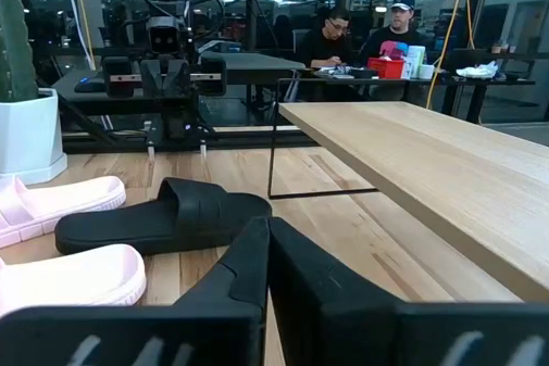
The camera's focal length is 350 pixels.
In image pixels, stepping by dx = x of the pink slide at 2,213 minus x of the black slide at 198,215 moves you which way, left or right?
Left
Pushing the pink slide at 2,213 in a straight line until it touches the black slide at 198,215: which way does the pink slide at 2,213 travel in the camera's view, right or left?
Right
